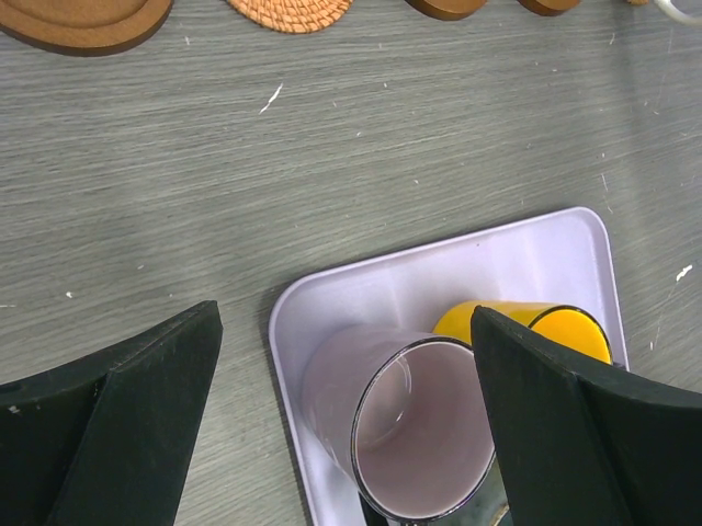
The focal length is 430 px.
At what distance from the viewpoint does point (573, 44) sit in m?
0.38

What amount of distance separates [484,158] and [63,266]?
290 mm

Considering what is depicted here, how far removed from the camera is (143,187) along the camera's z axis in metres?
0.23

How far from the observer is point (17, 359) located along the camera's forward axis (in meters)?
0.21

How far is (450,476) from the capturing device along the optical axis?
0.23 m

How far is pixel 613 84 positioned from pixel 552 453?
42.7 centimetres

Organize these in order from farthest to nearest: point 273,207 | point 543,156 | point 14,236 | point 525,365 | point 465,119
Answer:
point 543,156
point 465,119
point 273,207
point 14,236
point 525,365

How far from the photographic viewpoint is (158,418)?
101 millimetres

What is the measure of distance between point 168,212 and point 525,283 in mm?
271

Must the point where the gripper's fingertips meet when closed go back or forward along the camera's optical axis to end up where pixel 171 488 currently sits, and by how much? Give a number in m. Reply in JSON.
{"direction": "back", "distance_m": 0.040}

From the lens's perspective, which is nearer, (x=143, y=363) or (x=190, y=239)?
(x=143, y=363)

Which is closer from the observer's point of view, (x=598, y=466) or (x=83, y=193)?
(x=598, y=466)

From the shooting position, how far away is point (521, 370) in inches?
4.19

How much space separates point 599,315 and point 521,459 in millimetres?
333

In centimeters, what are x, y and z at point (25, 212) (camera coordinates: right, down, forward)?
(-16.3, -2.6, 21.2)

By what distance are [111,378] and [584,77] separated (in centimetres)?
43.9

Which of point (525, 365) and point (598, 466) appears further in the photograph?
point (525, 365)

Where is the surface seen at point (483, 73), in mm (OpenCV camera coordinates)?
(104, -150, 335)

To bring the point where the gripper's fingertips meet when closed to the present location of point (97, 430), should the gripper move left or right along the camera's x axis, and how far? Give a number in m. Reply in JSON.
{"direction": "left", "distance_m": 0.043}

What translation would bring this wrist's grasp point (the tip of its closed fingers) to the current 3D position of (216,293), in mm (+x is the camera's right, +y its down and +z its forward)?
(-76, 0, 101)

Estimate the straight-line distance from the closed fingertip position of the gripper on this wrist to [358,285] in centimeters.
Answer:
13.5

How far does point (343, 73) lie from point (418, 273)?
0.14 m

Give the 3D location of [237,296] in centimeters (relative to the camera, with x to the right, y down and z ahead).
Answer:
(-6.8, 1.9, 25.5)

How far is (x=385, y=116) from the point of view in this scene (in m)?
0.30

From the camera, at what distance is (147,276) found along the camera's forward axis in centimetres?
23.5

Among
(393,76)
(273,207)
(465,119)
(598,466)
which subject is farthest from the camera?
(465,119)

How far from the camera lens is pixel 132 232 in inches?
9.14
